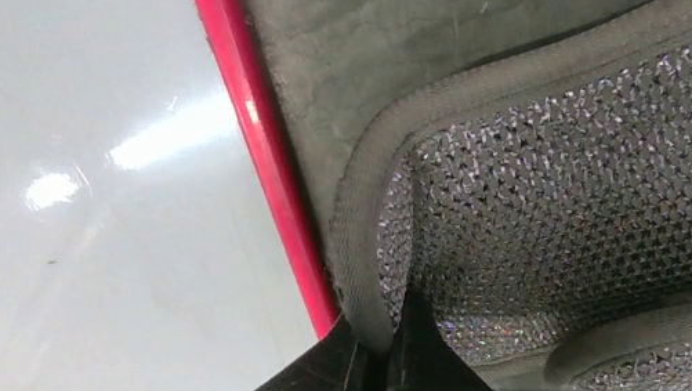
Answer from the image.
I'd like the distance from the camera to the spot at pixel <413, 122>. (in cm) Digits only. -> 10.8
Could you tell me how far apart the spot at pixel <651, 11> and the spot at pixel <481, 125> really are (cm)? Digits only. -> 3.3
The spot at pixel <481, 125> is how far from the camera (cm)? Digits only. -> 10.6
